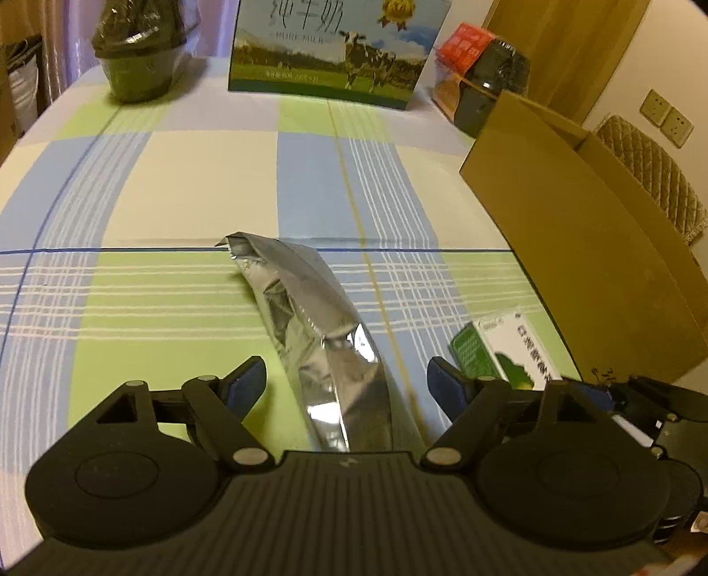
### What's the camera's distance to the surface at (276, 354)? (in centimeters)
19.8

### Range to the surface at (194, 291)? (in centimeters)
20.7

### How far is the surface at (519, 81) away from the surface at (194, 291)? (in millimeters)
516

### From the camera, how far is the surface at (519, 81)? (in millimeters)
391

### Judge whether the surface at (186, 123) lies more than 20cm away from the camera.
Yes

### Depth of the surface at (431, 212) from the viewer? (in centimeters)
32.6

